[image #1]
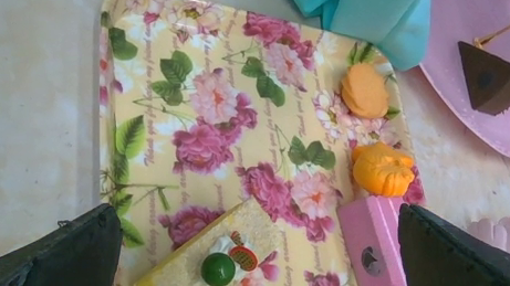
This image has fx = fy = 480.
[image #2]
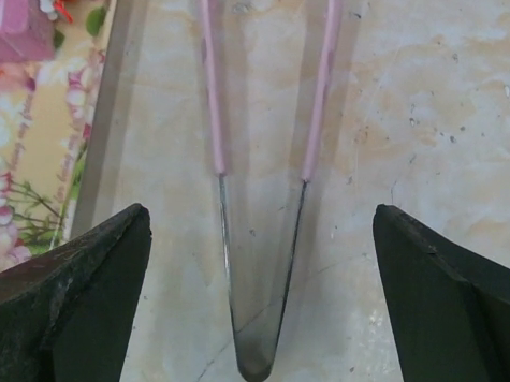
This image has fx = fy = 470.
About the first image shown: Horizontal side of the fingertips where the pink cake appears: right
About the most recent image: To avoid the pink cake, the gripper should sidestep right.
